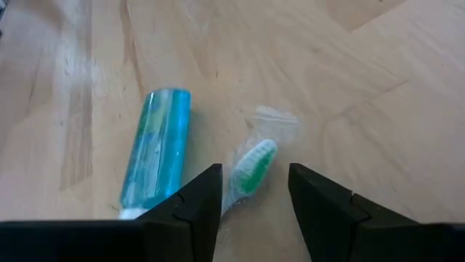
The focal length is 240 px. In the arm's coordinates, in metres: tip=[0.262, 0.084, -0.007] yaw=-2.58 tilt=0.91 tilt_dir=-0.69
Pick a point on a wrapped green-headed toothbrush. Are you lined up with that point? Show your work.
Wrapped green-headed toothbrush: at (253, 167)
Where the gripper would land if lowered straight down: (256, 172)
Error right in the image: about -0.001 m
Error up in the image: about 0.002 m
Image right, in the arm's axes = (cos(yaw), sin(yaw)) = (cos(-2.58), sin(-2.58)) = (-0.846, -0.533)
Image up, in the arm's axes = (-sin(yaw), cos(yaw)) = (0.533, -0.846)
Move = error right * image right + error up * image up = -0.001 * (-0.846, -0.533) + 0.002 * (0.533, -0.846) = (0.002, -0.001) m
New position = tip + move = (0.262, 0.084) + (0.002, -0.001) = (0.264, 0.083) m
Distance to move = sqrt(0.002^2 + (-0.001)^2) = 0.002 m
Lined up (within 0.02 m)? 0.002 < 0.02, so yes
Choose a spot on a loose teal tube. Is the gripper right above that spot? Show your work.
Loose teal tube: at (157, 148)
Where the gripper would land if lowered straight down: (256, 172)
Error right in the image: about -0.046 m
Error up in the image: about 0.013 m
Image right, in the arm's axes = (cos(yaw), sin(yaw)) = (cos(-2.58), sin(-2.58)) = (-0.846, -0.533)
Image up, in the arm's axes = (-sin(yaw), cos(yaw)) = (0.533, -0.846)
Move = error right * image right + error up * image up = -0.046 * (-0.846, -0.533) + 0.013 * (0.533, -0.846) = (0.046, 0.014) m
New position = tip + move = (0.262, 0.084) + (0.046, 0.014) = (0.308, 0.098) m
Distance to move = sqrt(0.046^2 + 0.014^2) = 0.048 m
Lined up (within 0.02 m)? 0.048 >= 0.02, so no
